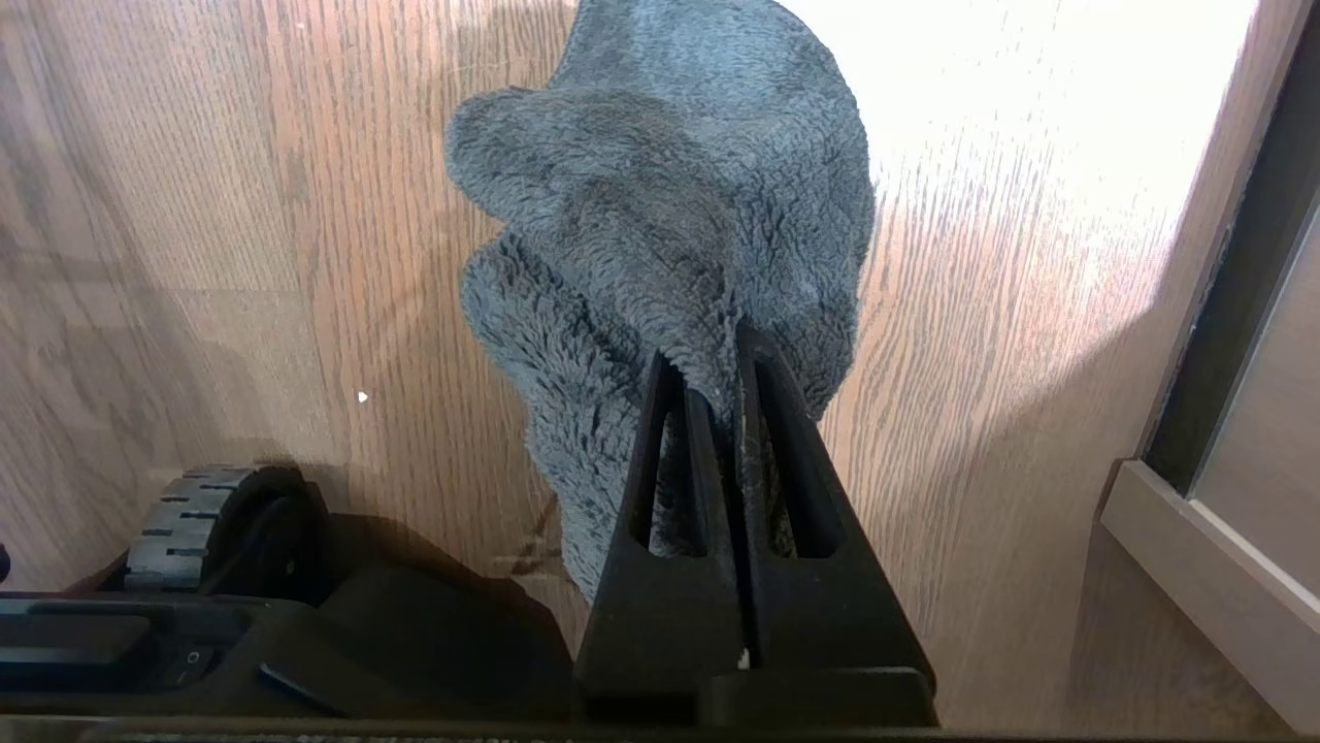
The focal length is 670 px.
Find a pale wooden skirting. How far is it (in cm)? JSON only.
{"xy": [1196, 579], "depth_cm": 44.9}
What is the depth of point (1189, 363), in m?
0.470
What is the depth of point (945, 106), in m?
0.424
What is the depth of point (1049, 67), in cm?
41.4
